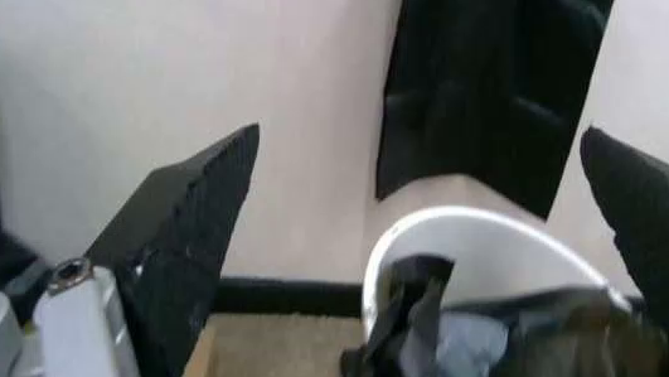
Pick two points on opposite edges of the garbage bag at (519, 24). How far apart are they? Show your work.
Physical size ≈ 24.9 cm
Opposite edges: (402, 8), (601, 36)
Size in the image = √((601 − 402)² + (36 − 8)²) = 201 px
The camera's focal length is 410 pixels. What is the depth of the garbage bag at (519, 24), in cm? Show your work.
Depth = focal length × physical size ÷ size in the image = 410 × 24.9 ÷ 201 = 50.8 cm
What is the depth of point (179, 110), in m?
0.523
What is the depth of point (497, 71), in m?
0.556
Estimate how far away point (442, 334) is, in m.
0.252
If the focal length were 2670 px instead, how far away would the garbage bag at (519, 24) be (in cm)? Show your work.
Depth = focal length × physical size ÷ size in the image = 2670 × 24.9 ÷ 201 = 330.8 cm
